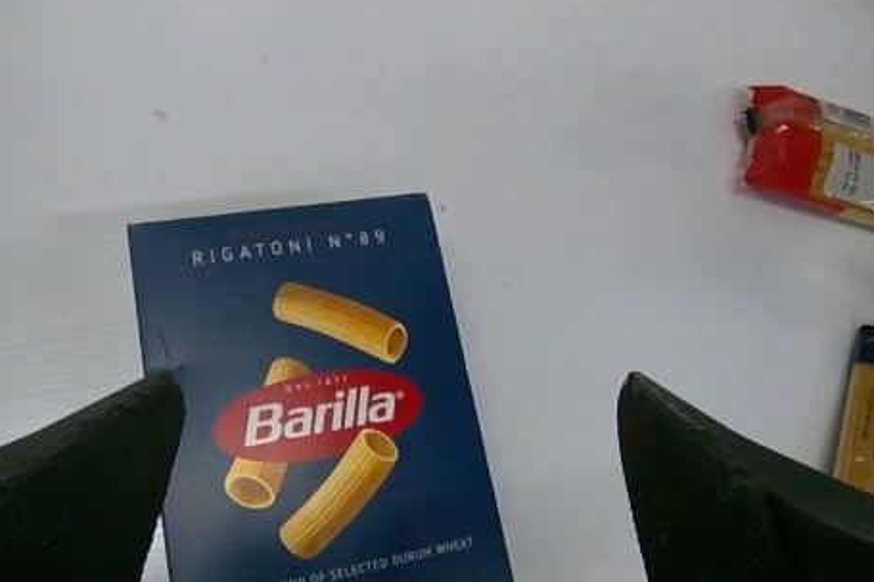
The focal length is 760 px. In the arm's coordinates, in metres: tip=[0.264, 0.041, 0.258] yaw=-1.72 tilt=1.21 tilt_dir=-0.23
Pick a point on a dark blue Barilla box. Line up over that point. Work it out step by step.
Dark blue Barilla box: pixel (321, 427)
Where the gripper would land: (320, 469)
Gap right in the picture ≈ 0.000 m
Gap up in the picture ≈ 0.016 m
Picture right, in the arm's axes = (cos(yaw), sin(yaw)) = (cos(-1.72), sin(-1.72)) = (-0.149, -0.989)
Picture up, in the arm's axes = (-sin(yaw), cos(yaw)) = (0.989, -0.149)
Move = gap right × picture right + gap up × picture up = 0.000 × (-0.149, -0.989) + 0.016 × (0.989, -0.149) = (0.016, -0.002) m
Goal = tip + move = (0.264, 0.041) + (0.016, -0.002) = (0.280, 0.039) m
Length of the move = √(0.016² + (-0.002)²) = 0.016 m
Lined up already (within 0.02 m)? 0.016 < 0.02, so yes
